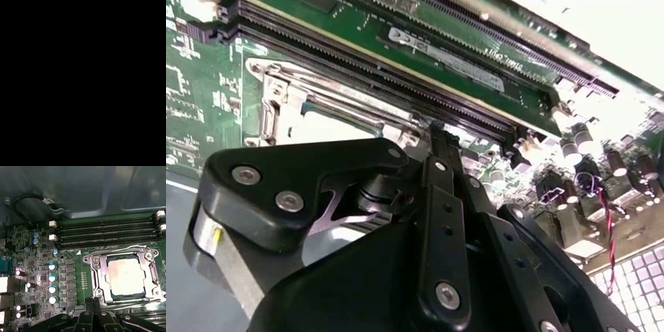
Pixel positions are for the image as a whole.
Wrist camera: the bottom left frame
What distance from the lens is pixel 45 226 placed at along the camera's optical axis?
20.4 centimetres

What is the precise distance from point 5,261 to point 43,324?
0.405 ft

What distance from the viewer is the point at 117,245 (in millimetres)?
189

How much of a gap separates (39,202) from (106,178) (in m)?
0.081

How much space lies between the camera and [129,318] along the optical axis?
0.103m

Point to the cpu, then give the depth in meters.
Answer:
(127, 277), 0.168 meters

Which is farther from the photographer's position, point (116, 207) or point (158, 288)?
point (116, 207)

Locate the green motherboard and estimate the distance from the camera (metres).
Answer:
(77, 255), 0.188 metres

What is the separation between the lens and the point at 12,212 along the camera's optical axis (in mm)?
170

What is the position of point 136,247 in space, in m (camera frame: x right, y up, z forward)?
(0.072, 0.002, 0.185)

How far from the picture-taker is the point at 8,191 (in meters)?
0.144

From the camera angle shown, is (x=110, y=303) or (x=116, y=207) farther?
(x=116, y=207)

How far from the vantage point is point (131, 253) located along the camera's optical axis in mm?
183

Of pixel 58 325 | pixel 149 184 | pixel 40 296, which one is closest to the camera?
pixel 58 325

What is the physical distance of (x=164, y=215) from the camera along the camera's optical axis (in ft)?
0.594

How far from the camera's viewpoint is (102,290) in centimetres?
16.8

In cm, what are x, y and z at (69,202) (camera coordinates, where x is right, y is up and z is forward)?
(-1.7, 5.9, 17.6)

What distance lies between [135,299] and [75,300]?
0.071 metres

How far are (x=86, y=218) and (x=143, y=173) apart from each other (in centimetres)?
9.3
